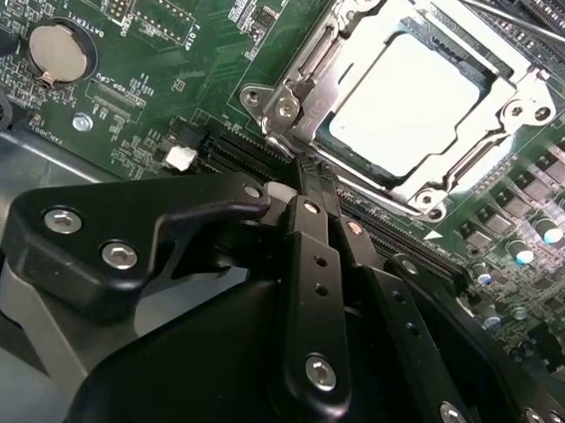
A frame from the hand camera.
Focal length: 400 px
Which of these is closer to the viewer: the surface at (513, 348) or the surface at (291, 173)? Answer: The surface at (291, 173)
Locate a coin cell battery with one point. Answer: (60, 50)
